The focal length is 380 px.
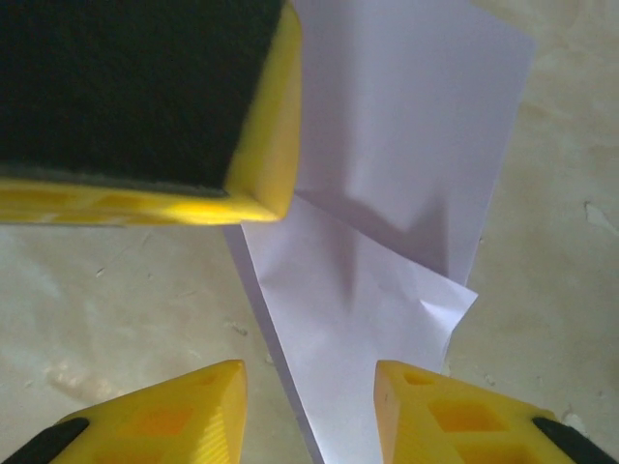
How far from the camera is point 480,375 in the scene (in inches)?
4.96

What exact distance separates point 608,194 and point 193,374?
5.94 inches

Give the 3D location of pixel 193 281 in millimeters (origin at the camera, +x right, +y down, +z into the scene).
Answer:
(-39, 15, 129)

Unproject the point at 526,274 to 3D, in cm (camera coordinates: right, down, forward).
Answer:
(7.6, 1.3, 13.1)

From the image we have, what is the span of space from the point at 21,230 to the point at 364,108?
129mm

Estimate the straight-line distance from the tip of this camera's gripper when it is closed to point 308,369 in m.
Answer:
0.033

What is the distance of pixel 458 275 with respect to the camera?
5.15 inches

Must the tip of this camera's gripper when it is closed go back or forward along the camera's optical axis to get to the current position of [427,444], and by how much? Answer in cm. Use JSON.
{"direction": "back", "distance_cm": 3.6}

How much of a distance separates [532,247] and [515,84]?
62 millimetres

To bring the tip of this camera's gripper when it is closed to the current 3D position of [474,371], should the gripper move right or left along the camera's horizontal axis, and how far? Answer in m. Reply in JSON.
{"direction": "right", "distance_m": 0.054}

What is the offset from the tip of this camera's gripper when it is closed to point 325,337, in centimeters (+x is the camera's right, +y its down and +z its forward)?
(0.5, -0.1, 3.4)

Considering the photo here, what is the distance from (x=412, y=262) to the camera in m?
0.131

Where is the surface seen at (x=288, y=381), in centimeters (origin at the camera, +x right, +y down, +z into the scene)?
(-0.7, 4.8, 12.5)

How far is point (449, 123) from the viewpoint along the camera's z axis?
13.9cm

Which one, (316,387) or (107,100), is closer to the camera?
(107,100)

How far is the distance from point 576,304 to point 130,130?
0.484 feet

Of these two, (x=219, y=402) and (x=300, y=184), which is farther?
(x=300, y=184)

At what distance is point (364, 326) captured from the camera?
0.419ft

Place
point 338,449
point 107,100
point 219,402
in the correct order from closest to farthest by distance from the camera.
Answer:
point 107,100 < point 219,402 < point 338,449

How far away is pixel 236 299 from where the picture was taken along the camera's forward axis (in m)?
0.128

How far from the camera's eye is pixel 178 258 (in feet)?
0.427

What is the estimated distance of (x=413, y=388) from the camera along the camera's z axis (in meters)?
0.075

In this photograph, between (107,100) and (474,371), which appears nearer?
(107,100)

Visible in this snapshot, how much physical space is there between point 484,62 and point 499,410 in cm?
12.8

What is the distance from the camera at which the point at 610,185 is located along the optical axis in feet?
0.449

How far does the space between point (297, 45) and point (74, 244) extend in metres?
0.110

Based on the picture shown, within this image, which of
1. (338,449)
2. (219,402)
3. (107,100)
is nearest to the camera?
(107,100)
